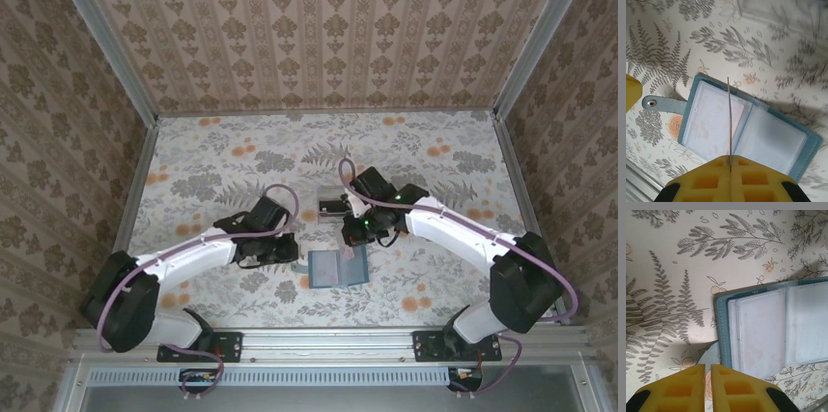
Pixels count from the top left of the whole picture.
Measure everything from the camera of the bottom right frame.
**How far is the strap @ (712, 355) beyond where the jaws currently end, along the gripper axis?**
The strap @ (712, 355): 4.7 cm.

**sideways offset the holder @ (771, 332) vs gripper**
It comes to 6.5 cm right.

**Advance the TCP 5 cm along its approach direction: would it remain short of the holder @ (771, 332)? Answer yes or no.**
yes

